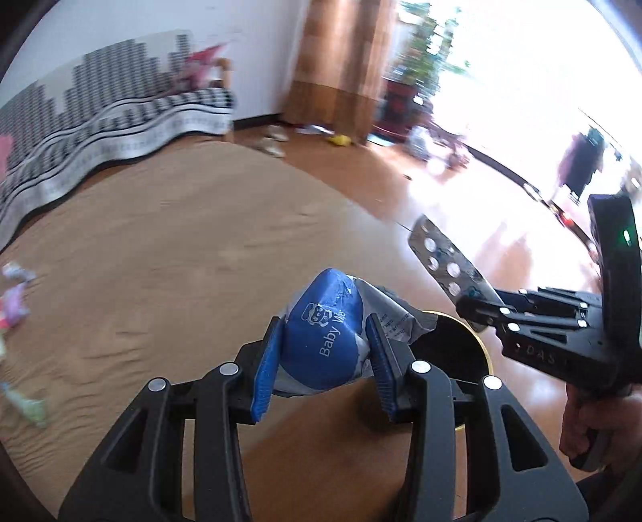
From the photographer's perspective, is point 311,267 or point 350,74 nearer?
point 311,267

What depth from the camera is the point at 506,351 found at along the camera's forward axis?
0.11m

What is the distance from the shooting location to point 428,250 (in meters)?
0.20

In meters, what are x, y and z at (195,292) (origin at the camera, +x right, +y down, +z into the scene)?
(-0.121, 0.030, 0.214)

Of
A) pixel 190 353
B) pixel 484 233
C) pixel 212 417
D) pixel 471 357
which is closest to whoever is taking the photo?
pixel 212 417

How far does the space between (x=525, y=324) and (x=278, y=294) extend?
0.20 meters

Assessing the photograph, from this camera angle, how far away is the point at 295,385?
0.11m

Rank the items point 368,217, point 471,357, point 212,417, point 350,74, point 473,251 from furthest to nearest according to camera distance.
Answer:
point 350,74 > point 473,251 > point 471,357 > point 368,217 > point 212,417

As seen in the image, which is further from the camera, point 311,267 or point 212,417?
point 311,267

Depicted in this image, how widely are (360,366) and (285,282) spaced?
0.479 feet

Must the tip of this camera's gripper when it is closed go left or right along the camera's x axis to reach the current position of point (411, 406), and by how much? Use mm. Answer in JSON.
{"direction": "right", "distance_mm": 29}

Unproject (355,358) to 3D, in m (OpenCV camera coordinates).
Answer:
(0.015, 0.043, 0.101)

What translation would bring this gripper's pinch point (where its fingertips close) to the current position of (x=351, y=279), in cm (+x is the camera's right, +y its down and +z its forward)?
(1.7, -2.4, 0.5)

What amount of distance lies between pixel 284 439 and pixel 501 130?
3.43 meters

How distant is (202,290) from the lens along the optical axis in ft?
0.71

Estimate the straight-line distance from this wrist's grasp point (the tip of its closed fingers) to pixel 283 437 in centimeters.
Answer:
9.5

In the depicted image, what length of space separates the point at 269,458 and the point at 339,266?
0.20 metres

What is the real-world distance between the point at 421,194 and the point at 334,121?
100.6cm

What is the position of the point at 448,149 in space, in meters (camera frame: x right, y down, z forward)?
(1.276, -1.115, 2.061)

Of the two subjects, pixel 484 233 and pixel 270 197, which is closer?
pixel 270 197

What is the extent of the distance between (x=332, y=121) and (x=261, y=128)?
2.012ft

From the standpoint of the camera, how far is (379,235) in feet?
1.02

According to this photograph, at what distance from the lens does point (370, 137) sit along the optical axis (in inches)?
79.74

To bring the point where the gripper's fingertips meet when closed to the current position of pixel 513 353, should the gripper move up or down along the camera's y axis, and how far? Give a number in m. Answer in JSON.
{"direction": "down", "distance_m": 0.019}

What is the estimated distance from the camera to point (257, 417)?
0.213 ft

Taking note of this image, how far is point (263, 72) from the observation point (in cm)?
158.3

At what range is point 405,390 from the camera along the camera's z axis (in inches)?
2.78
